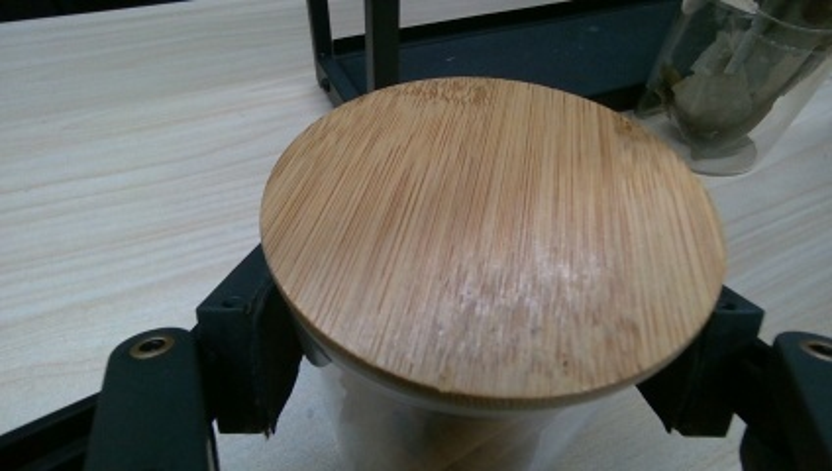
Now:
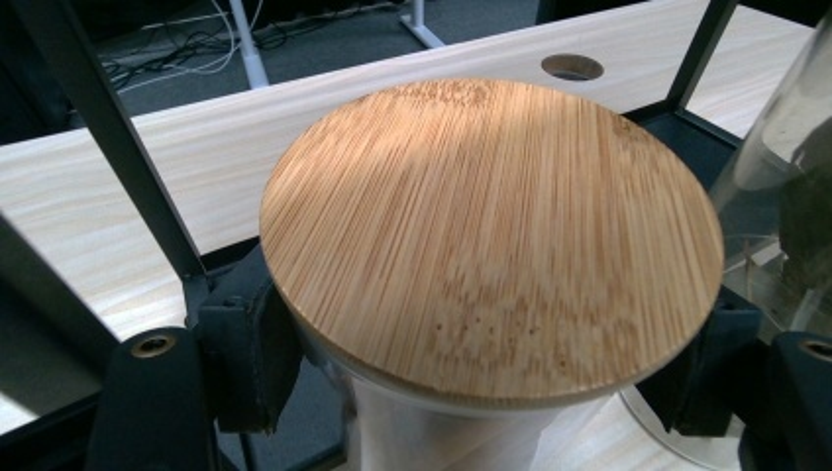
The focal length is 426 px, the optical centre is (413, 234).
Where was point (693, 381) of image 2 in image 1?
on the gripper
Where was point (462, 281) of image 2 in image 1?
moved
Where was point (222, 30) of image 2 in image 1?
out of view
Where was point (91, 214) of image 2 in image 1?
[225, 44]
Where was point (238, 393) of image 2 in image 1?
on the gripper
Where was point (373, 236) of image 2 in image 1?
moved
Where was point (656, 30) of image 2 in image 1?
out of view
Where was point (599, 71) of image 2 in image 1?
out of view
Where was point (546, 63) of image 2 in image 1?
out of view
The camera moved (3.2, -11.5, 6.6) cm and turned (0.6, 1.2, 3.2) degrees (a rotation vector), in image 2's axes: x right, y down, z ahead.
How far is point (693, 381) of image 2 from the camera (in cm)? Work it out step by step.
In image 1: it moves with the camera, so can't triangulate
Depth by eye ~ 6.7 cm
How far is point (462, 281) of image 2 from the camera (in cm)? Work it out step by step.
In image 1: it moved, so can't triangulate
Depth by eye ~ 4.8 cm
